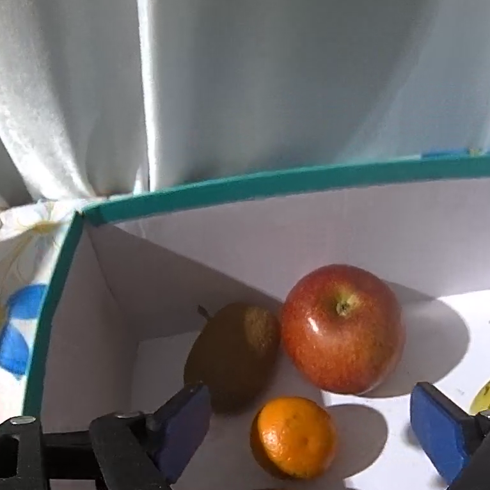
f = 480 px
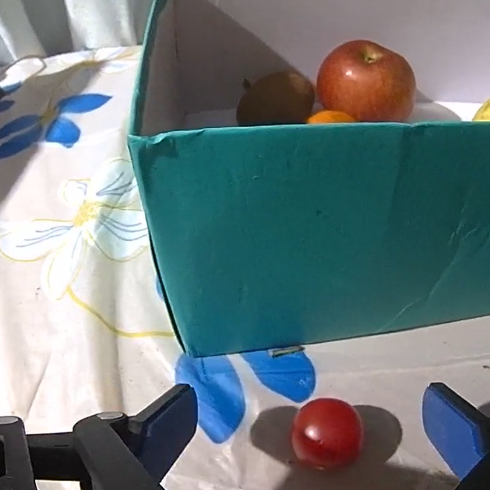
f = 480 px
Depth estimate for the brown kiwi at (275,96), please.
28.5 centimeters, roughly.
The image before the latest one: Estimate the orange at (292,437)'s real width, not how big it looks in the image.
3.9 centimeters wide.
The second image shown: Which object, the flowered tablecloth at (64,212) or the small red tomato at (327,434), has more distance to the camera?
It's the flowered tablecloth.
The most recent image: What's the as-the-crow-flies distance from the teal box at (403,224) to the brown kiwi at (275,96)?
About 16.6 centimeters apart.
